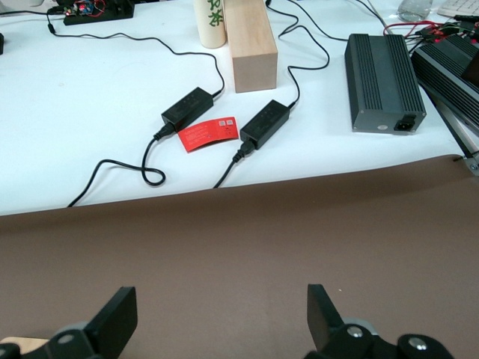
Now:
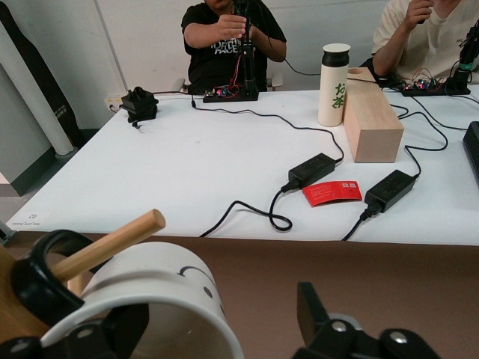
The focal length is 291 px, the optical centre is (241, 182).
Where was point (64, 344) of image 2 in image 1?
on the gripper
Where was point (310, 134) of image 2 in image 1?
[191, 61]
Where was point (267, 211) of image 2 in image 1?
[139, 165]
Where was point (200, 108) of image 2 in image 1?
[62, 34]
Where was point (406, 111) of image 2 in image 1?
[295, 21]
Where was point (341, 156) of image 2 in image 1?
[221, 87]
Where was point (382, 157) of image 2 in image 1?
[262, 84]
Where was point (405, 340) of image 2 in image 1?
on the gripper
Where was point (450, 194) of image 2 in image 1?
[323, 120]
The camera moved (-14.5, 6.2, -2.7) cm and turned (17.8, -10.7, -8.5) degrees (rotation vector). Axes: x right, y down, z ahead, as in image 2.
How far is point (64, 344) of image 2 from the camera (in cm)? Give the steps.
Same point in image 1: it moves with the camera, so can't triangulate
Depth by eye ≈ 10.2 cm
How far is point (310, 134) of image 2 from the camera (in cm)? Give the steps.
Same point in image 1: (191, 61)
Lens distortion: small
Corrected for the turn = (191, 61) rotated by (-17.8, 10.7, 8.5) degrees = (258, 157)
Disparity in x = 258 - 310 = -52 px
Pixels from centre = 258 - 241 = 17 px
Depth = (focal length × move right - pixels from centre × move ahead) / disparity = (291 × (-14.5) - 17 × (-2.7)) / (-52) = (-4219.5 - (-45.9)) / (-52) = -4173.6 / (-52) = 80.3 cm
